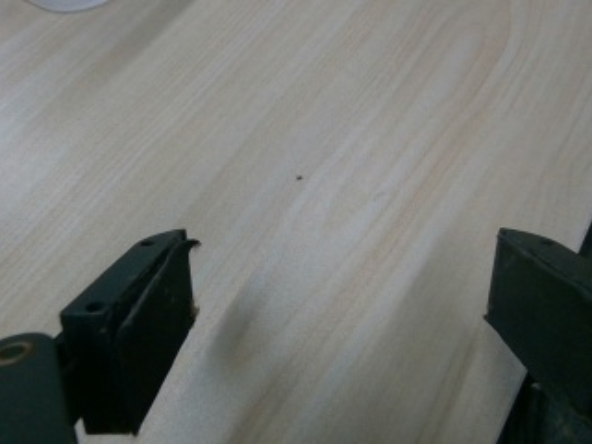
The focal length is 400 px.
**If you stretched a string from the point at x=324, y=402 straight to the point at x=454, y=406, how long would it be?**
Somewhere around 1.3 inches.

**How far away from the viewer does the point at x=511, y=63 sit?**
That's 5.6 inches.

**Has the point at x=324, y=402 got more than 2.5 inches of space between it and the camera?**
yes

